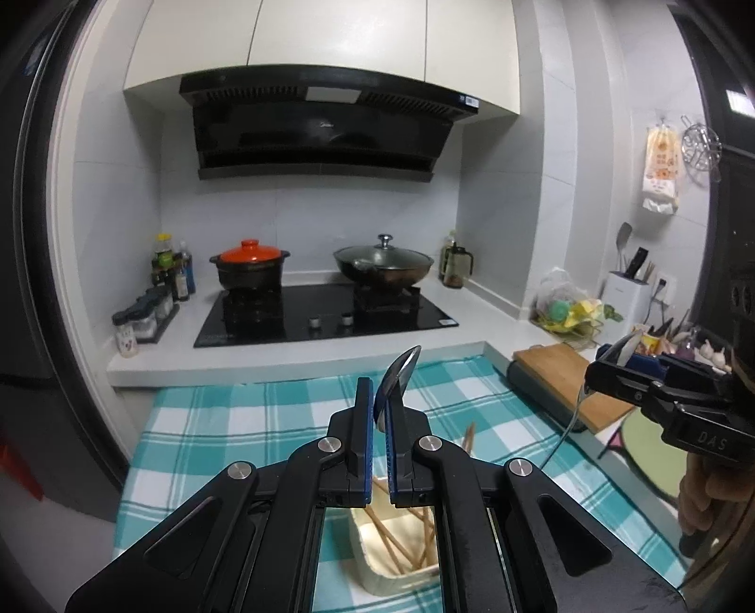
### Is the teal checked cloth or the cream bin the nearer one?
cream bin

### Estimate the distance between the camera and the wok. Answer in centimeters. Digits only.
82.3

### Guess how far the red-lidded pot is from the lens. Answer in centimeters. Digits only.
74.2

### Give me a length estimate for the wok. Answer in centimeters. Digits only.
30.9

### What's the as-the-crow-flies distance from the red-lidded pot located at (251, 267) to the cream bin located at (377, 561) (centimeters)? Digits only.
73.3

